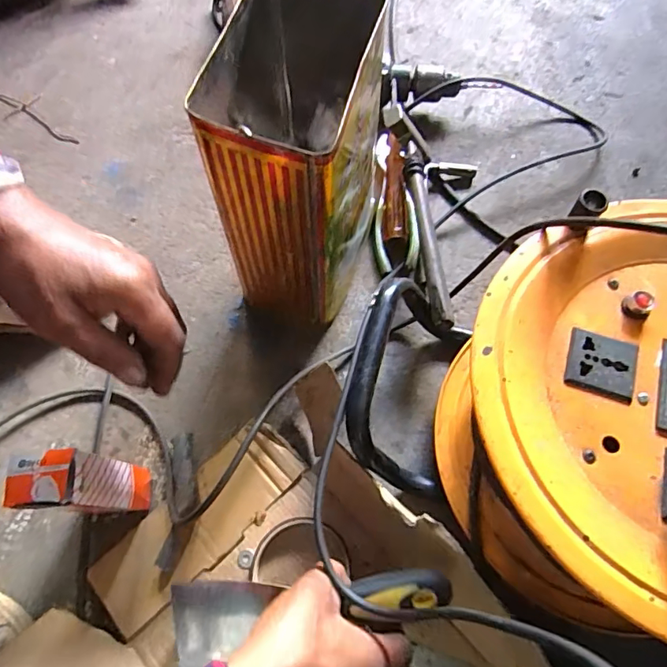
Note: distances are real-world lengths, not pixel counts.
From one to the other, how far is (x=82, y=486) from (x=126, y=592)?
12.9 cm

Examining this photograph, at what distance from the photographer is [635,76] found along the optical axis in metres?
0.68

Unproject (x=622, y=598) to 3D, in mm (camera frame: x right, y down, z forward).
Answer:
(149, 137, 257)

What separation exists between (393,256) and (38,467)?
0.38 metres

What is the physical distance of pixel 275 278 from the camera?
0.47 meters

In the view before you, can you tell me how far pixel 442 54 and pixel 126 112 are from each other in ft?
1.45

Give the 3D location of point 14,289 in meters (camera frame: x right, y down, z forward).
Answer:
(-0.176, -0.024, 0.279)

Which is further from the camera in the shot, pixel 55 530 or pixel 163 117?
pixel 163 117

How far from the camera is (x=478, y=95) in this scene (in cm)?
66.2

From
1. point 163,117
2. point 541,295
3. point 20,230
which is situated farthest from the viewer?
point 163,117

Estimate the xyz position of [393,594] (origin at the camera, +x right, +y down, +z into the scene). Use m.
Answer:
(0.044, 0.189, 0.361)

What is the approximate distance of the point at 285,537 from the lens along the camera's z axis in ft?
1.42

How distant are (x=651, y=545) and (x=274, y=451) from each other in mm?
296

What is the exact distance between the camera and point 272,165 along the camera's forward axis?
32.4 centimetres

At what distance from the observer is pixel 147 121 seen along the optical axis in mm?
673

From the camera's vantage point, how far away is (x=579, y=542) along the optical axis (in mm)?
269

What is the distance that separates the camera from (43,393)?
51.0 cm

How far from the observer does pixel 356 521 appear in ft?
1.42

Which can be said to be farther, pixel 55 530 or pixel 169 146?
pixel 169 146

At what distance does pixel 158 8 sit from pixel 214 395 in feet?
2.13

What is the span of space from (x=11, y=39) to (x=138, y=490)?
71.9 centimetres

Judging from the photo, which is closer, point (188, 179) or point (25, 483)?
point (25, 483)

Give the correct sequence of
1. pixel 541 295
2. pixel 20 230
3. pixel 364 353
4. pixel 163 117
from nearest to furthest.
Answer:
pixel 20 230
pixel 541 295
pixel 364 353
pixel 163 117
